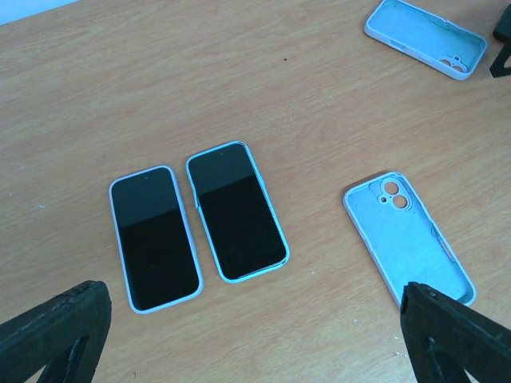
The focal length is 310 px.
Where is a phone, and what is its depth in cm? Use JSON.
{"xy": [156, 247], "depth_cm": 32.7}
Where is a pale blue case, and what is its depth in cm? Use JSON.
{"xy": [409, 247], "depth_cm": 33.0}
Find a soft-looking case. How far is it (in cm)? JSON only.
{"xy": [433, 40], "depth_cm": 42.1}
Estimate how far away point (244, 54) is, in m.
0.425
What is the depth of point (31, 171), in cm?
37.4
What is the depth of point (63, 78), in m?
0.420
